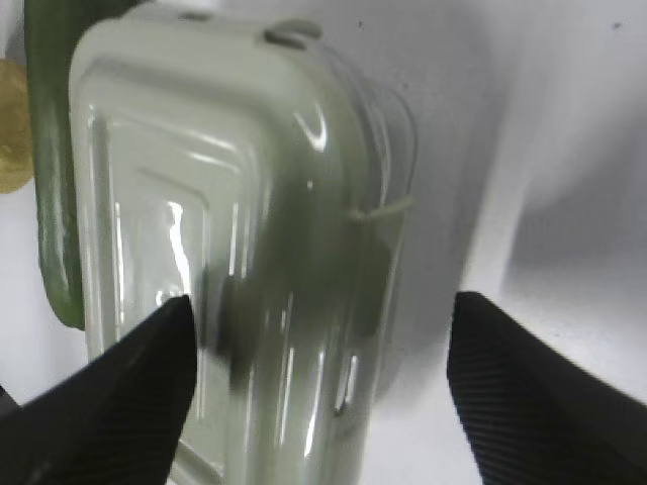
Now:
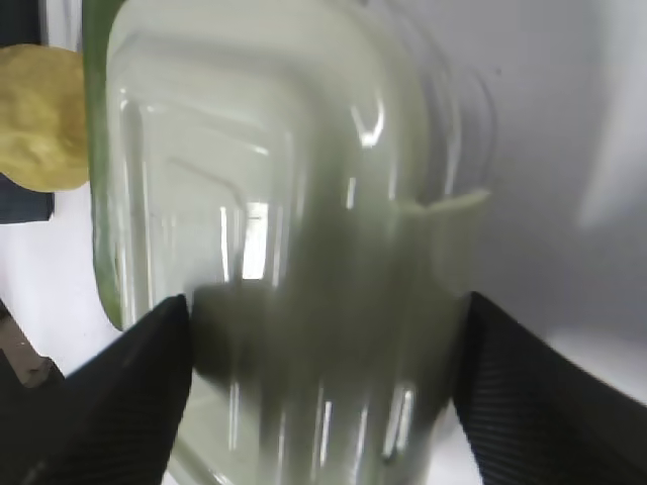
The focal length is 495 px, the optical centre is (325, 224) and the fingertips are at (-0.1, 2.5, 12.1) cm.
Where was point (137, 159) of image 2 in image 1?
[104, 166]
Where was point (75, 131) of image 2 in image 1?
[14, 138]
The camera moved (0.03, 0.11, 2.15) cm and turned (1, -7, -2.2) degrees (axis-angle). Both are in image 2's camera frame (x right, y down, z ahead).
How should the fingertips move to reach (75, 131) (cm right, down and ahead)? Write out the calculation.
Match in image 1: (14, 138)
Lens distortion: small
With the camera's turn undone = (14, 138) rotated by (-1, 7, 2.2) degrees = (96, 142)
Parallax in x = 96 - 75 = 21 px
Pixels from centre = 96 - 325 = -229 px
Depth = (focal length * move right - pixels from centre * move ahead) / parallax = (495 * 0.03 - (-229) * 2.15) / 21 = (14.85 - (-492.35)) / 21 = 507.2 / 21 = 24.2 cm
Right of the camera = (x - centre x) * depth / focal length = (75 - 325) * 24.2 / 495 = -12.2 cm
Down from the camera = (y - centre y) * depth / focal length = (131 - 224) * 24.2 / 495 = -4.5 cm
Offset = (right, down, depth) - fingertips = (-12.2, -4.5, 24.2) - (-0.1, 2.5, 12.1) = (-12.1, -7.0, 12.1) cm
Is that point where the fingertips would close? no
